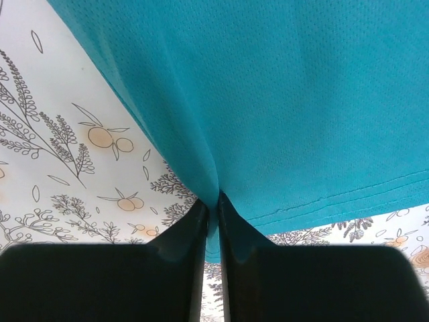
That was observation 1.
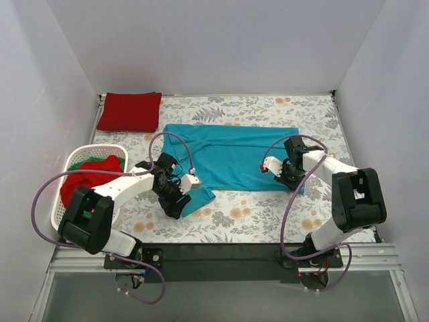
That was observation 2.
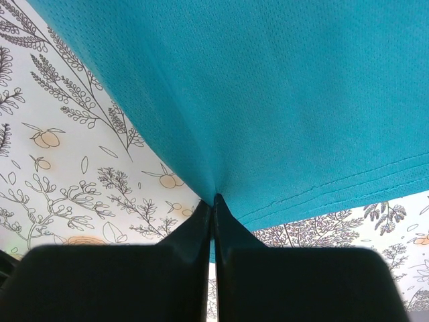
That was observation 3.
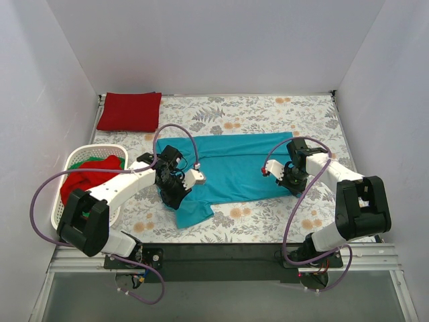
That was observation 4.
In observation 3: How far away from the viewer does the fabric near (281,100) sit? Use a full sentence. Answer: The distance from the camera to the fabric near (281,100) comes out to 12.2 cm.
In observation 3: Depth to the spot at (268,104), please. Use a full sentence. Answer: In camera coordinates, the spot at (268,104) has a depth of 12.3 cm.
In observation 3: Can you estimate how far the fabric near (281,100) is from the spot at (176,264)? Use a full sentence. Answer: The direct distance between the spot at (176,264) and the fabric near (281,100) works out to 10.0 cm.
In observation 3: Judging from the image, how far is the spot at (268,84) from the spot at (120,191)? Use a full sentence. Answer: The distance separating the spot at (268,84) and the spot at (120,191) is roughly 10.7 cm.
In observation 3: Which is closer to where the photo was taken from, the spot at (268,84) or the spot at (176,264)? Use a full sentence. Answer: When the spot at (268,84) and the spot at (176,264) are compared by distance to the camera, the closer is the spot at (176,264).
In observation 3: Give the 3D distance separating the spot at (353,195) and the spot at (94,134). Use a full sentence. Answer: The estimated distance from the spot at (94,134) to the spot at (353,195) is 15.3 cm.
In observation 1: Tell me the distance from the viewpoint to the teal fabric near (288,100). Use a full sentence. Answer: The teal fabric near (288,100) appears at a camera distance of 11.1 cm.
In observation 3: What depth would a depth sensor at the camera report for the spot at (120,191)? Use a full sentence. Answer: Measured from the camera, the spot at (120,191) is 16.2 cm away.
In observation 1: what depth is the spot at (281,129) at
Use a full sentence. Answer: The camera sees the spot at (281,129) at a depth of 12.0 cm.
